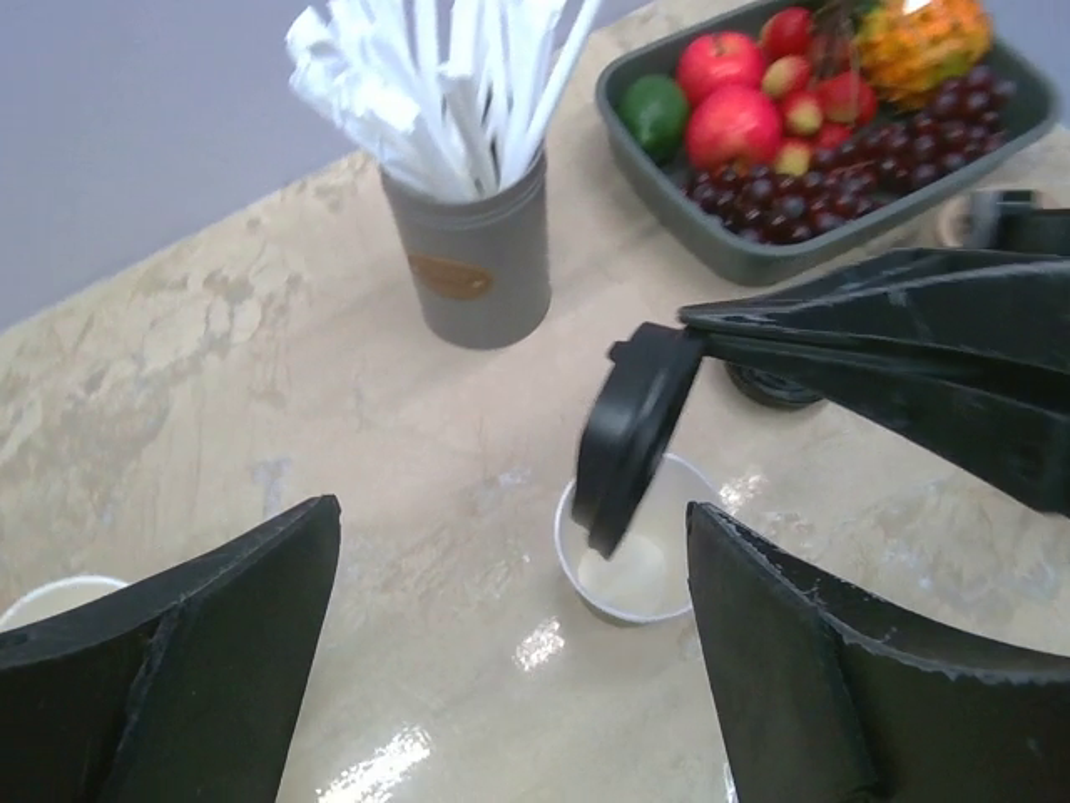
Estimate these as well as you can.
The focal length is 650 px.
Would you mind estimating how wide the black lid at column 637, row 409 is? About 2.4 cm.
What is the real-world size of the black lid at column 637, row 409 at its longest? About 7.0 cm.
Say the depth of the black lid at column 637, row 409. About 19.5 cm.
